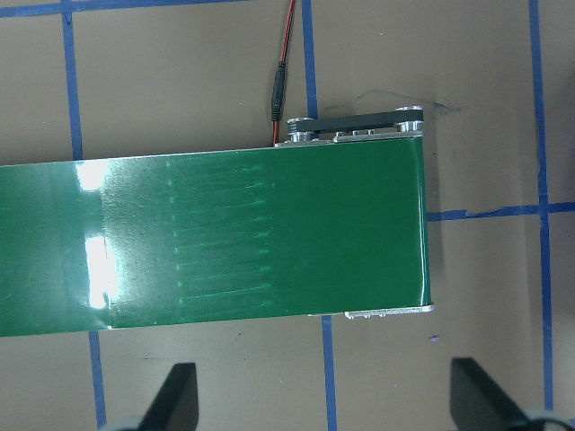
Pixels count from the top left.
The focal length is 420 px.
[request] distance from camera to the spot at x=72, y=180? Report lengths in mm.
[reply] 362 millimetres
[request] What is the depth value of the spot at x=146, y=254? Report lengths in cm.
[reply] 36.7 centimetres
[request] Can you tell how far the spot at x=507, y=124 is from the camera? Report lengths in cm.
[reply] 43.6 centimetres
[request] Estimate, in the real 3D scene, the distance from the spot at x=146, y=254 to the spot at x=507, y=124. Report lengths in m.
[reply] 0.384 metres
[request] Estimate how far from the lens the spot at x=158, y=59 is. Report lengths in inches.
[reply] 16.6 inches
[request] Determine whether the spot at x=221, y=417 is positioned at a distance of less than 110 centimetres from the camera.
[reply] yes
